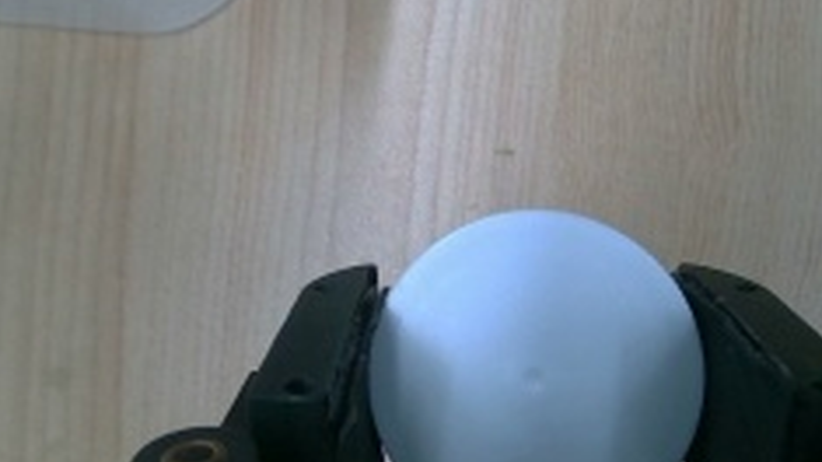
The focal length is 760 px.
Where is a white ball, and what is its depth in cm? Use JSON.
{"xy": [536, 362], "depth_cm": 8.8}
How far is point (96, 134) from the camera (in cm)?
17.6
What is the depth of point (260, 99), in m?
0.170
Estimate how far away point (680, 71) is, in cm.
15.9
